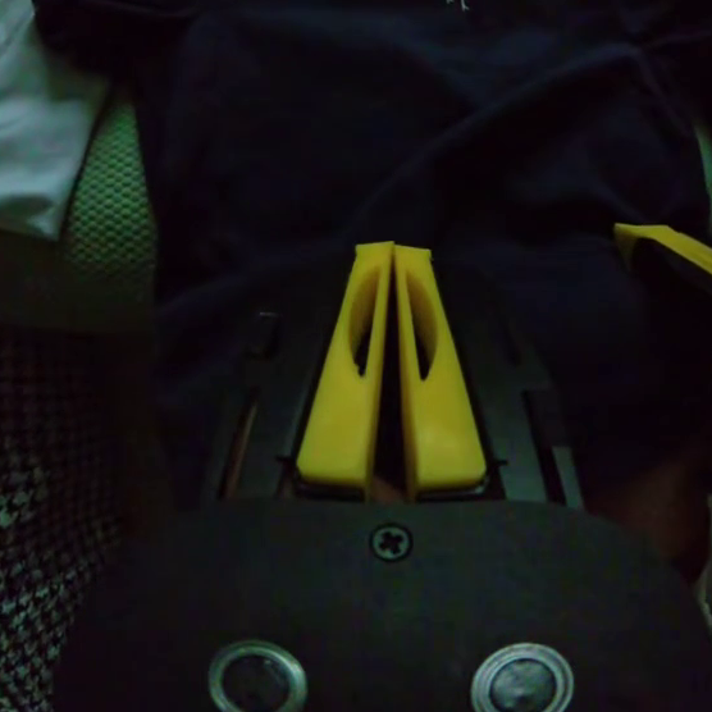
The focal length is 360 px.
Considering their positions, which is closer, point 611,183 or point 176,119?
point 176,119

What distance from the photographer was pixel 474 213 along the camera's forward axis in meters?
0.276

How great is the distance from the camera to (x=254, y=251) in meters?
0.257

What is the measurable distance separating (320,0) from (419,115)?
6.67 inches

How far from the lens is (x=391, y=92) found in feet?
0.822

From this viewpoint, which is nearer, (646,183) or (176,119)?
(176,119)

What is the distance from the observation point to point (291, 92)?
242mm

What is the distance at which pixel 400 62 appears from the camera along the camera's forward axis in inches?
9.75

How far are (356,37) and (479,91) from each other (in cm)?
13.0

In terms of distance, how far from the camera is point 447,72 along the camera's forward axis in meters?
0.252

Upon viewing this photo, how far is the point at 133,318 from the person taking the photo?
313 mm

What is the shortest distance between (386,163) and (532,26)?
27.6 cm

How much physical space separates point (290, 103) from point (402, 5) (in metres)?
0.179

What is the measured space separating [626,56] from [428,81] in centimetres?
29.9

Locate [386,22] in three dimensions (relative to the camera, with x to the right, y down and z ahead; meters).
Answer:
(0.020, -0.318, 0.245)

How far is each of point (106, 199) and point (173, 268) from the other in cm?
9.1

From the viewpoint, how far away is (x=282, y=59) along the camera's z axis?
0.238 m

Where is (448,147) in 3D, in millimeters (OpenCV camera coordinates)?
(76, -171, 255)

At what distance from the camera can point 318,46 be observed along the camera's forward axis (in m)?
0.240

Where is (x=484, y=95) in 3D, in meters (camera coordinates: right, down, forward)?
(0.117, -0.237, 0.256)
